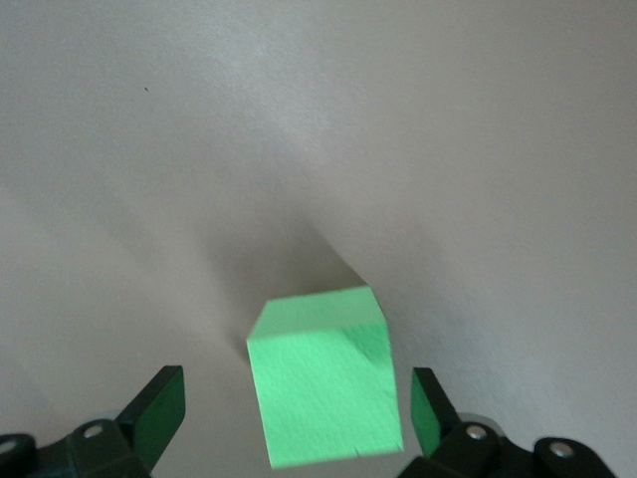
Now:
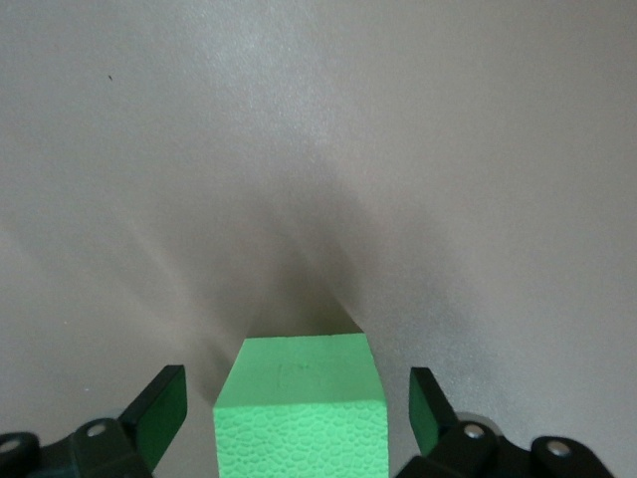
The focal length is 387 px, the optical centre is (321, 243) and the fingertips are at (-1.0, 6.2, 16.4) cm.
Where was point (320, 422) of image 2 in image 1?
[336, 346]
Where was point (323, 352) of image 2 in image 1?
[335, 301]
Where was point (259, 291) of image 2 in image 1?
[271, 269]
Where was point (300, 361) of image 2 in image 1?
[315, 309]
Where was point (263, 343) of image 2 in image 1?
[283, 301]
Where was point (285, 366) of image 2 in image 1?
[302, 313]
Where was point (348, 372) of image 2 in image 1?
[356, 311]
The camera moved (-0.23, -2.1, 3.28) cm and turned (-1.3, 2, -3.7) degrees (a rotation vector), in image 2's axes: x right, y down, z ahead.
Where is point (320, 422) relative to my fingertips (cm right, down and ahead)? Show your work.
Same point in image 1: (336, 346)
Lens distortion: small
With the camera's turn undone = (336, 346) rotated by (1.3, -2, 3.7) degrees = (316, 337)
Disparity in y = 337 − 422 = -85 px
Pixels from centre = 337 − 243 = 94 px
Depth = (focal length × move down − pixels from centre × move ahead) ÷ disparity = (387 × (-2.1) − 94 × 3.28) ÷ (-85) = (-812.7 − 308.32) ÷ (-85) = -1121.02 ÷ (-85) = 13.2 cm
Right of the camera = (x − centre x) × depth ÷ focal length = (320 − 321) × 13.2 ÷ 387 = 0.0 cm
Down from the camera = (y − centre y) × depth ÷ focal length = (422 − 243) × 13.2 ÷ 387 = 6.1 cm
From the fingertips = (right, down, depth) − fingertips = (0.0, 6.1, 13.2) − (-1.0, 6.2, 16.4) = (1.0, -0.1, -3.2) cm
Between the fingers? maybe
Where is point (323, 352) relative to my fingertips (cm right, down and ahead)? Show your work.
Same point in image 1: (335, 301)
Lens distortion: small
With the camera's turn undone = (335, 301) rotated by (1.3, -2, 3.7) degrees = (318, 292)
Disparity in y = 292 − 352 = -60 px
Pixels from centre = 292 − 243 = 49 px
Depth = (focal length × move down − pixels from centre × move ahead) ÷ disparity = (387 × (-2.1) − 49 × 3.28) ÷ (-60) = (-812.7 − 160.72) ÷ (-60) = -973.42 ÷ (-60) = 16.2 cm
Right of the camera = (x − centre x) × depth ÷ focal length = (323 − 321) × 16.2 ÷ 387 = 0.1 cm
Down from the camera = (y − centre y) × depth ÷ focal length = (352 − 243) × 16.2 ÷ 387 = 4.6 cm
From the fingertips = (right, down, depth) − fingertips = (0.1, 4.6, 16.2) − (-1.0, 6.2, 16.4) = (1.1, -1.6, -0.2) cm
Between the fingers? maybe
